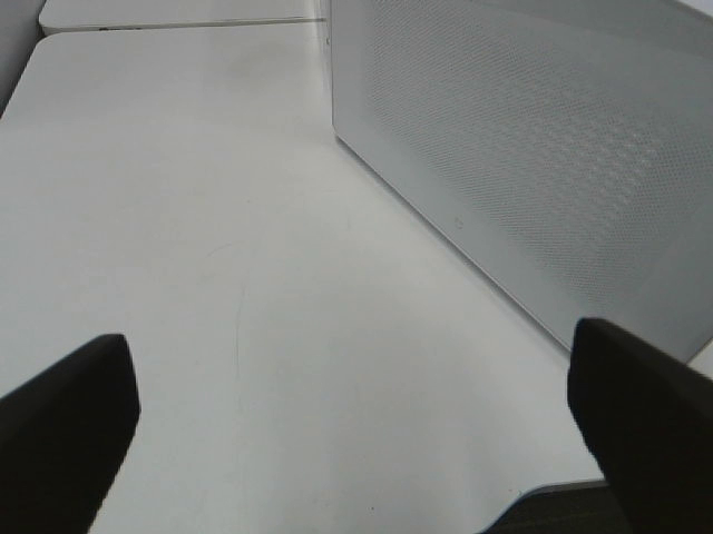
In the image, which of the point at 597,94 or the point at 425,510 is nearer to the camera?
the point at 597,94

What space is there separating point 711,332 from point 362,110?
12.13 inches

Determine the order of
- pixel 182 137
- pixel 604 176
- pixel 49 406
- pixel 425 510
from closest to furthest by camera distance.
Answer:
pixel 49 406
pixel 604 176
pixel 425 510
pixel 182 137

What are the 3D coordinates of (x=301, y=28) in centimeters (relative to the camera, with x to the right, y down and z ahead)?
(-6.6, -26.5, 68.3)

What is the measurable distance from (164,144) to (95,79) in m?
0.146

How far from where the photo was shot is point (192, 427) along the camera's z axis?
14.31 inches

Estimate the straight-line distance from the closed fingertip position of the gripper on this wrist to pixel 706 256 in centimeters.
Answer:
22.5

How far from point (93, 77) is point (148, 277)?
0.992 feet

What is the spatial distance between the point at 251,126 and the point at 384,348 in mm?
285

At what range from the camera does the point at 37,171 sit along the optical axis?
1.703 feet

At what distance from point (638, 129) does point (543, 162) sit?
0.067 m

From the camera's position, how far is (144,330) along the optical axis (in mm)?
410

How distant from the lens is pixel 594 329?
0.366ft

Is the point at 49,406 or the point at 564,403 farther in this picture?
the point at 564,403

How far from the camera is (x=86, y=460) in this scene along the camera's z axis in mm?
101

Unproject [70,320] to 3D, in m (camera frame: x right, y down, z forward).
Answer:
(-0.212, 0.059, 0.415)

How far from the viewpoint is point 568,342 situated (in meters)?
0.390

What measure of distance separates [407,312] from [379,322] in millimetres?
23

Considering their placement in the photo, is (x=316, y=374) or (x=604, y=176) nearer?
(x=604, y=176)

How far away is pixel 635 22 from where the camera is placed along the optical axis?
0.246 meters

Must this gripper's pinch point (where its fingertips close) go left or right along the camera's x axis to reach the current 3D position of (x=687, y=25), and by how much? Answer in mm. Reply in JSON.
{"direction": "right", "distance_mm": 137}

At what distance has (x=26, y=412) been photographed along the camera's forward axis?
0.087m

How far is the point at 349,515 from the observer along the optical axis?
1.082 ft

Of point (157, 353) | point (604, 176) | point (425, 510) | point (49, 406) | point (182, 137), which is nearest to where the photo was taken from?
point (49, 406)

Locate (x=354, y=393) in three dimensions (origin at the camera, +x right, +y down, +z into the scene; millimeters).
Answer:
(0, 104, 379)

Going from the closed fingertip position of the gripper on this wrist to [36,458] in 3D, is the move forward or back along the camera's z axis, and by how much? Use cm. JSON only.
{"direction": "back", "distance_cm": 3.5}

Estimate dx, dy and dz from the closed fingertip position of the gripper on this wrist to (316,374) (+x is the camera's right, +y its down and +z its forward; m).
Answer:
(-0.026, 0.061, 0.267)
